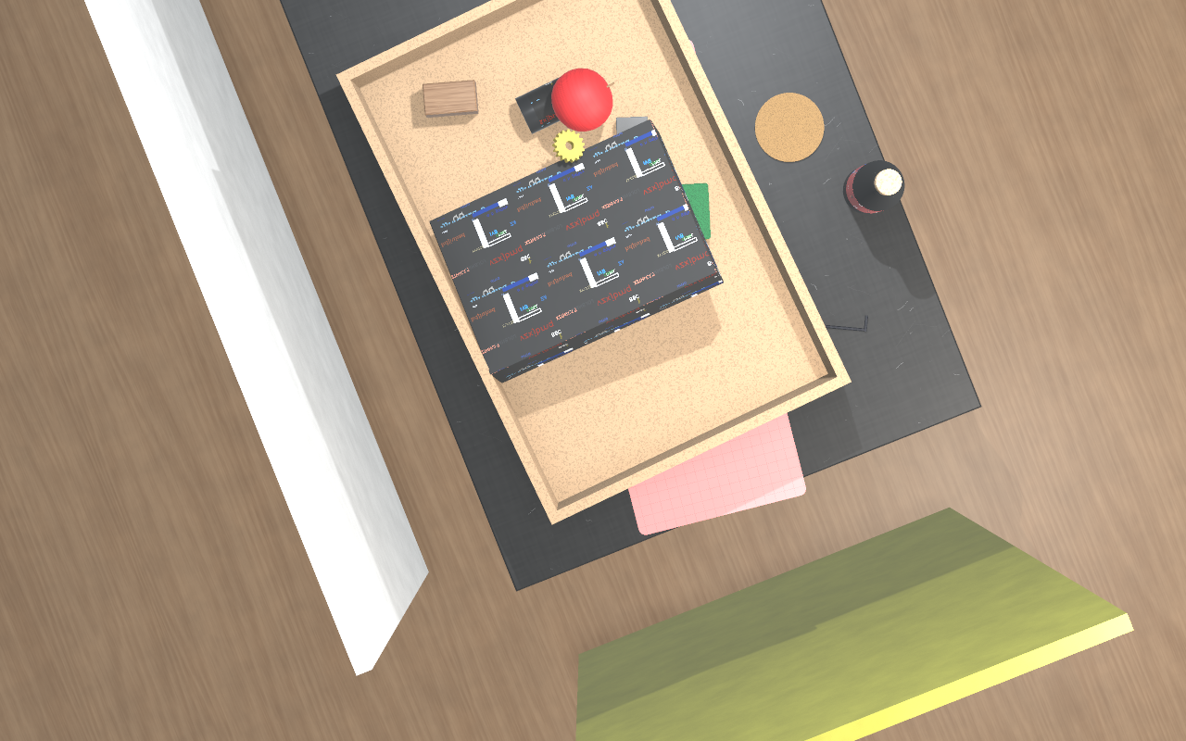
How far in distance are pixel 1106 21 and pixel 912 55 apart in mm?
319

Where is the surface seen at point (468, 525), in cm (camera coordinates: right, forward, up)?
(-20.3, 406.1, -25.2)

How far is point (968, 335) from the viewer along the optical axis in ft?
13.29

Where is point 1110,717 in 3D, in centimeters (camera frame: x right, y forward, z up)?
(84.3, 407.1, -56.5)

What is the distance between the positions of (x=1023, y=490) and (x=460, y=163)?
1357mm

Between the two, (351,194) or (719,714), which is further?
(351,194)

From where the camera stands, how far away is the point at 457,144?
3117 millimetres

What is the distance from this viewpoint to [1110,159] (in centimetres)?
404.4

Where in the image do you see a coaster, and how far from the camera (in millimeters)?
[789,127], 3115 millimeters

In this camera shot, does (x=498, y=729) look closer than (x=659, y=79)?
No

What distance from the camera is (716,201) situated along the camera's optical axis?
3119 mm

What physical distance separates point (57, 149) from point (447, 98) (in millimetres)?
1193

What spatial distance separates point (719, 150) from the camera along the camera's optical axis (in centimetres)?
311.7

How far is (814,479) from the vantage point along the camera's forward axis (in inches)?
159.81

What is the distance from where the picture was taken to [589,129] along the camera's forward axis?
3023 millimetres

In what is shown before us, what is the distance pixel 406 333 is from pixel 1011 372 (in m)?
0.98

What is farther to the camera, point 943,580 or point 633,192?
point 943,580

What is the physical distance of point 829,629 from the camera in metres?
3.36

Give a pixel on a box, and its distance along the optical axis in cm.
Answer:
(575, 252), 301.4 cm
